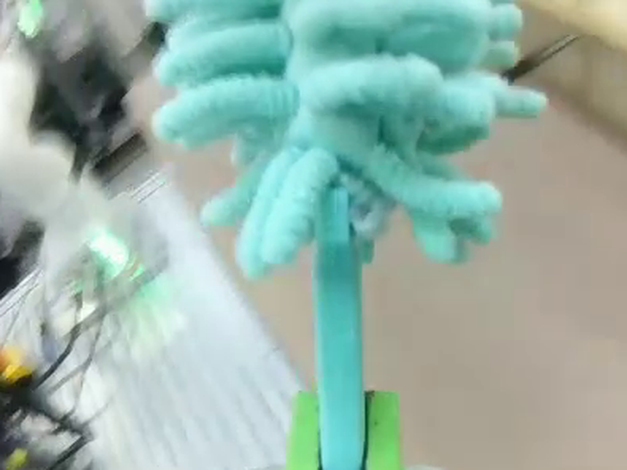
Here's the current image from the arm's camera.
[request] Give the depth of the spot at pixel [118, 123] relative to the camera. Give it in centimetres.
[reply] I'd say 247.7 cm.
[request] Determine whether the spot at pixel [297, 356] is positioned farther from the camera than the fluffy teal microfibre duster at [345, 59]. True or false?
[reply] True.
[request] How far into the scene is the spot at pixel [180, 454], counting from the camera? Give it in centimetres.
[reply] The depth is 74.0 cm.
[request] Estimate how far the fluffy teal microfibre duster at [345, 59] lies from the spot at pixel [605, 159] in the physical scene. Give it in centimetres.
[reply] Roughly 61.7 cm.
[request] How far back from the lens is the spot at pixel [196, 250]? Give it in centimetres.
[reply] The camera is 97.1 cm from the spot at pixel [196, 250].
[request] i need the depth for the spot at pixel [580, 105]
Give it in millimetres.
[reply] Roughly 671 mm.
